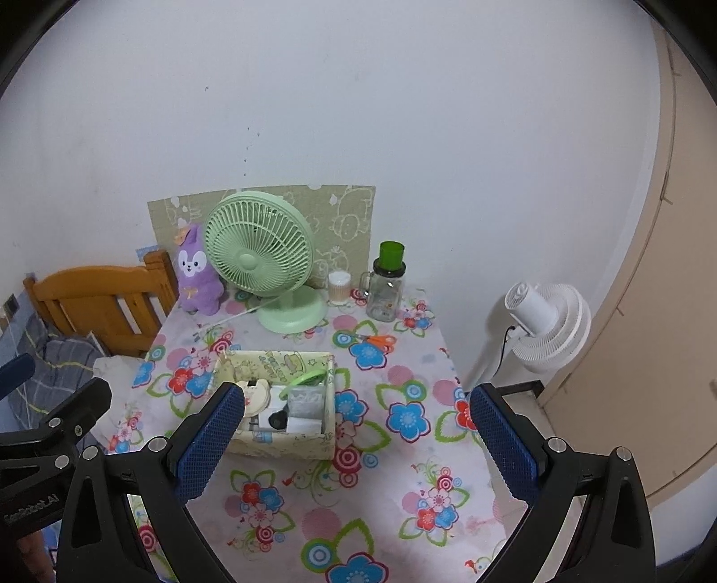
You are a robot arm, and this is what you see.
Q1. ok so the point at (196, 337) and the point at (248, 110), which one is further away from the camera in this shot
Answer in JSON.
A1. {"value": "point at (196, 337)"}

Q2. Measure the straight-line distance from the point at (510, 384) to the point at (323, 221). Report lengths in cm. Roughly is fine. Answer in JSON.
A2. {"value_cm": 125}

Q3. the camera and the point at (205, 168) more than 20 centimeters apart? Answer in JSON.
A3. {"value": true}

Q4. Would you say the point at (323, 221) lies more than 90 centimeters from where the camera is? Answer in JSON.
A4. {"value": false}

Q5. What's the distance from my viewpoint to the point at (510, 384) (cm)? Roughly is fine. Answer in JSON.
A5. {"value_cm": 126}

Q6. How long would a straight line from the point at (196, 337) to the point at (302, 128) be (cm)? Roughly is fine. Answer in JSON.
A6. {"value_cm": 53}

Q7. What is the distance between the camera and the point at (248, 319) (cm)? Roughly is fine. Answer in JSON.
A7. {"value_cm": 64}

